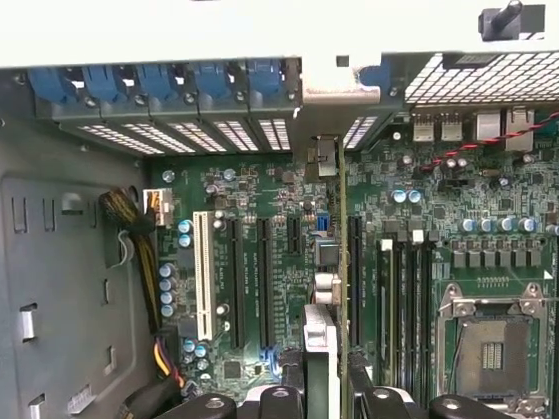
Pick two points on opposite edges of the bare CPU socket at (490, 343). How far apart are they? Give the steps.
Actual size ≈ 7.7 cm
Endpoints: (437, 343), (546, 343)
Size in pixels = 546 - 437 = 109 px
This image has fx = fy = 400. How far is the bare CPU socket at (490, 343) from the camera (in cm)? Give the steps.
Distance = focal length · actual size / size in pixels = 400 · 7.7 / 109 = 28.3 cm
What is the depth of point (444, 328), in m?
0.272
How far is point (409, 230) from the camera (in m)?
0.263
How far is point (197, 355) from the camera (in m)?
0.269
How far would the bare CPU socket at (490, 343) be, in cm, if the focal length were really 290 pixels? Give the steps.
Distance = focal length · actual size / size in pixels = 290 · 7.7 / 109 = 20.5 cm
